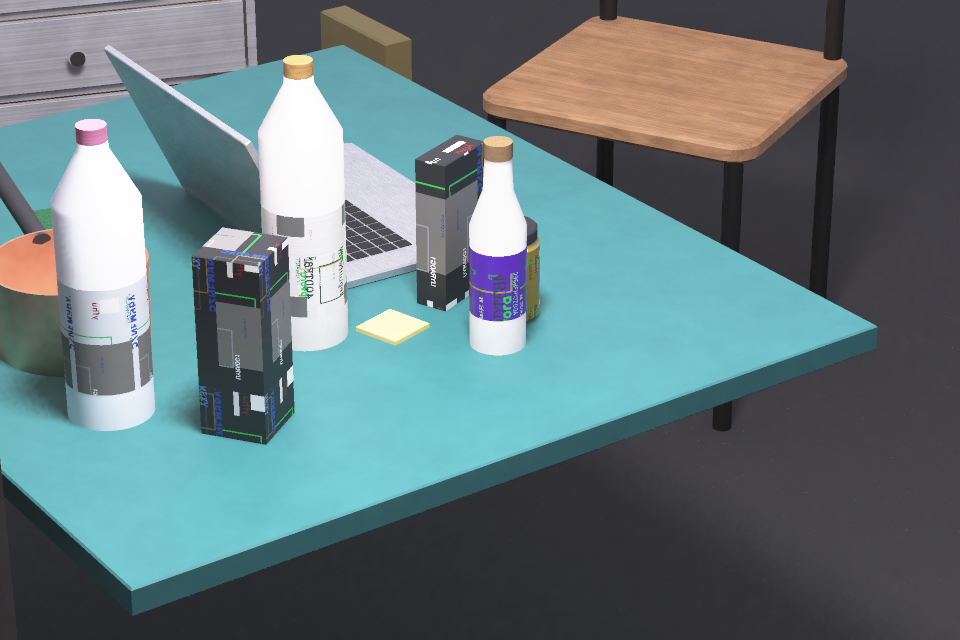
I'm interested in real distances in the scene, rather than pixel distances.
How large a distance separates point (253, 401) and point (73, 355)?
0.19 m

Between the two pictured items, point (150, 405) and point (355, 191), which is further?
point (355, 191)

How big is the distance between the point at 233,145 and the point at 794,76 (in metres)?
1.35

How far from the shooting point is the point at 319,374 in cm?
268.9

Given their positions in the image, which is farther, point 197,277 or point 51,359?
point 51,359

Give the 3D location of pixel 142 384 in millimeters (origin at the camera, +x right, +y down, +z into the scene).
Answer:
(-336, 64, 2580)

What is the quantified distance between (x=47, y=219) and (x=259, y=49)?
2382 mm

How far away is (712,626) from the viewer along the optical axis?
3.38m

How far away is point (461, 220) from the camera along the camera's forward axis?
110.27 inches

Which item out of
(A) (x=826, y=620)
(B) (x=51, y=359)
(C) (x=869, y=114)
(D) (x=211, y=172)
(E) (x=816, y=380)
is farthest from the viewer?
(C) (x=869, y=114)

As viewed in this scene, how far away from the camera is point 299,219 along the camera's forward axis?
2668 mm

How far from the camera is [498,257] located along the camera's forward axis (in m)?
2.68

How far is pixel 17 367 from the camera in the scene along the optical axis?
8.854ft

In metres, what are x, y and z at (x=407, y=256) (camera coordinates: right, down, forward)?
(-0.082, -0.072, 2.920)

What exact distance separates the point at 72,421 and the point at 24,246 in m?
0.27

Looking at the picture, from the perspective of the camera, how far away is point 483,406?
2.63m

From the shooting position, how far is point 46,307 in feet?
8.69
